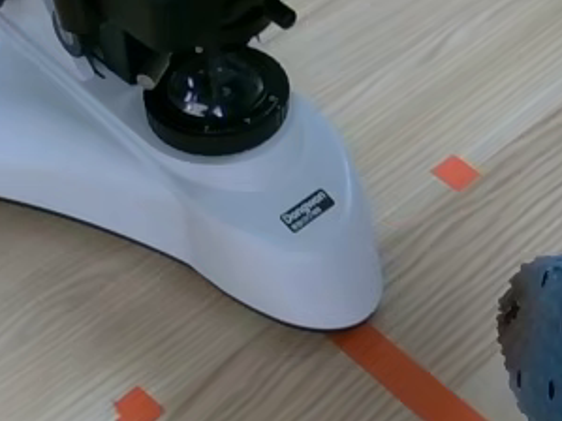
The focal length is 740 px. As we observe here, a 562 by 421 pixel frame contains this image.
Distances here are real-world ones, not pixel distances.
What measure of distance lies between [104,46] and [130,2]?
4.99 inches

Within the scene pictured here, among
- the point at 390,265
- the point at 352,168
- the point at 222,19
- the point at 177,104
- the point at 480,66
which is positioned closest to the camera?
the point at 222,19

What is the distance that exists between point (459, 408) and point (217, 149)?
15.2cm

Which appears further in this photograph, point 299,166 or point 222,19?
point 299,166

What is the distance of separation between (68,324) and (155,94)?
0.388 feet

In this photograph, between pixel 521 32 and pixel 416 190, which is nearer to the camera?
pixel 416 190

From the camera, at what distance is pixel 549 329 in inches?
4.30

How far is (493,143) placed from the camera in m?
0.434

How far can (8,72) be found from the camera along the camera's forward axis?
1.221 feet

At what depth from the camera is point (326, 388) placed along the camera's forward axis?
33.0 centimetres

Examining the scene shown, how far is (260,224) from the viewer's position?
317mm

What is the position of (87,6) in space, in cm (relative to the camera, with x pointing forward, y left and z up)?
(22.7, 5.9, 6.2)

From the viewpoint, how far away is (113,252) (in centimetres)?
37.9

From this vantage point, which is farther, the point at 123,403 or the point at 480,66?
the point at 480,66

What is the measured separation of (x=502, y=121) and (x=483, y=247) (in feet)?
0.309

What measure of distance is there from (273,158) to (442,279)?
10.8 centimetres

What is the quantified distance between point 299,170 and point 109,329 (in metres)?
0.118

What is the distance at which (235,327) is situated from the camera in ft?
1.148

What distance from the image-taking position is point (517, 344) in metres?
0.117

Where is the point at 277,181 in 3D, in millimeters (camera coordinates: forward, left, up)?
(326, 3, 12)

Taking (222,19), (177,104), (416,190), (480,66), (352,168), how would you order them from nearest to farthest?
(222,19), (177,104), (352,168), (416,190), (480,66)

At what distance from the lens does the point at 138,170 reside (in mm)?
331

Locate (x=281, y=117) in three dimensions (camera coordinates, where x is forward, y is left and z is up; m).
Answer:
(0.330, 0.001, 0.040)
